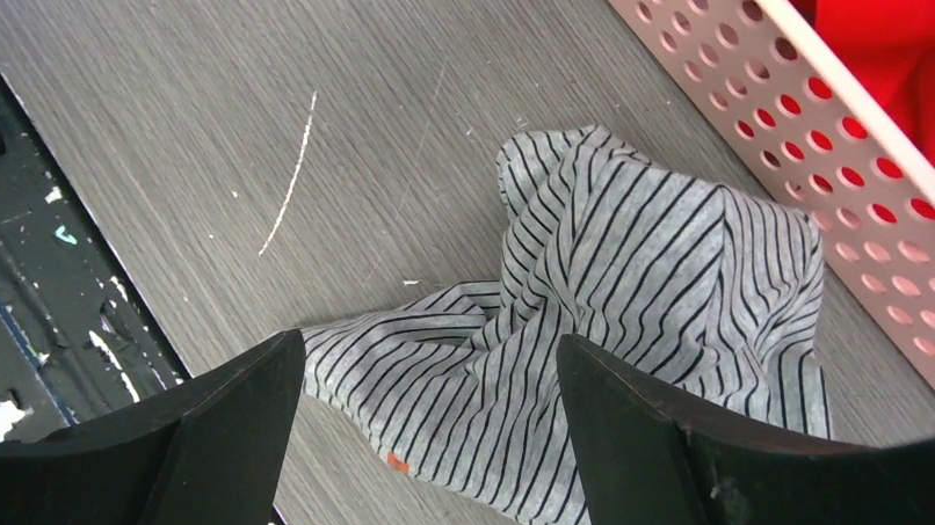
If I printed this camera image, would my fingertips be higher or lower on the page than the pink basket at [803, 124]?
lower
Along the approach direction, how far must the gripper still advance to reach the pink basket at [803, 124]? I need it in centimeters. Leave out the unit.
5.6
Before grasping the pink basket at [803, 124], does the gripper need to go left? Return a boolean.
false
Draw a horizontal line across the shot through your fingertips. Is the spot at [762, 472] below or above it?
below
